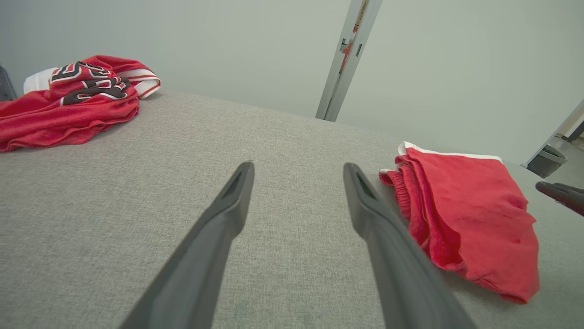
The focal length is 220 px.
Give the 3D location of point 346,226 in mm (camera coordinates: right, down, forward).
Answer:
(57, 73, 231)

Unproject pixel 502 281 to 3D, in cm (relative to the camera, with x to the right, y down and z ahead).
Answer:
(18.6, 11.0, 18.5)

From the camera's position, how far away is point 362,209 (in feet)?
0.257

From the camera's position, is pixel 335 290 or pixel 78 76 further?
pixel 78 76

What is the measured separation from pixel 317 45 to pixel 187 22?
361mm

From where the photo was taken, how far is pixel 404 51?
66.2 centimetres

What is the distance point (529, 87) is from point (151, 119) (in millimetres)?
1155

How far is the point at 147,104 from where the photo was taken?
35.2 cm

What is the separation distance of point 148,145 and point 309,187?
19.9cm

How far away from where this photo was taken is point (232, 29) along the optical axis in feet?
1.982

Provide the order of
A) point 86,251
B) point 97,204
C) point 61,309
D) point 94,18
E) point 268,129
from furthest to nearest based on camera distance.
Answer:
1. point 94,18
2. point 268,129
3. point 97,204
4. point 86,251
5. point 61,309

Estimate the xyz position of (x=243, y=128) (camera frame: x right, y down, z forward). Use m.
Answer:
(-0.075, -0.044, 0.345)

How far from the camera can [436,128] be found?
82.4 cm

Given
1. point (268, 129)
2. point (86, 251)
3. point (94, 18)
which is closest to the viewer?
point (86, 251)

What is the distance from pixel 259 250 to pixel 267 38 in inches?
23.53

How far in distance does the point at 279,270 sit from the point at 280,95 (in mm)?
611

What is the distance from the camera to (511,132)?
855 mm

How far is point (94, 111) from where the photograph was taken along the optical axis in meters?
0.252

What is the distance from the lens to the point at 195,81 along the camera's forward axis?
67.6 centimetres

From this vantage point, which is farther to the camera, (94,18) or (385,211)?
(94,18)

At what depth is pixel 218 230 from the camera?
0.232ft

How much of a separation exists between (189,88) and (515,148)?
1301 mm

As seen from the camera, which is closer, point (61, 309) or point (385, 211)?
point (385, 211)
